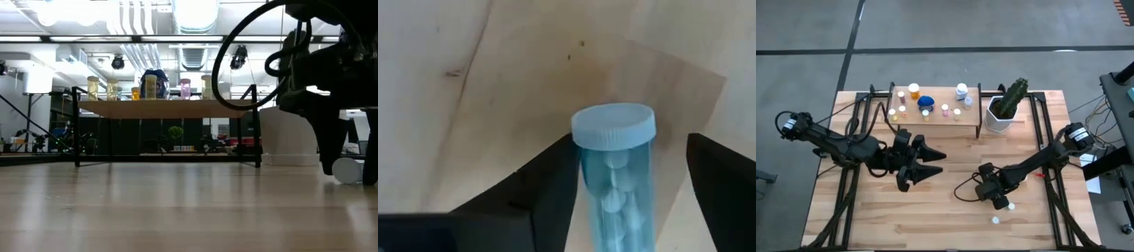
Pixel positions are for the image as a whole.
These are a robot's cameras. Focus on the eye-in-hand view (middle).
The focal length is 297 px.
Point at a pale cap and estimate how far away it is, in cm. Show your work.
Pixel: (613, 127)
Opposite edges: (572, 131), (654, 123)
Span in the image = sqrt((654 - 572)**2 + (131 - 123)**2) = 82 px
Physical span ~ 2.5 cm
Depth = focal length * physical span / span in the image = 297 * 2.5 / 82 = 9.1 cm
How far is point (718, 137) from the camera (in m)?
0.107
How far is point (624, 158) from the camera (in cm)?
9.1
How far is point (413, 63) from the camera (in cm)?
8.4
